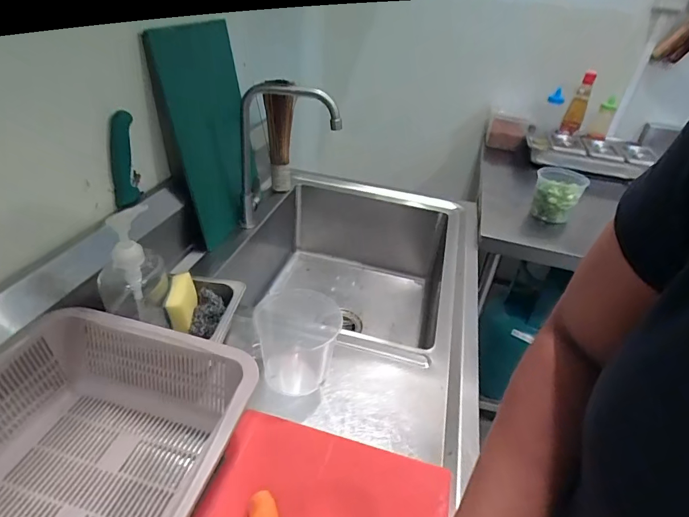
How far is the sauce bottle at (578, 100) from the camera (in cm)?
133.7
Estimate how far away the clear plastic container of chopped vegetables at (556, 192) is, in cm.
102.3
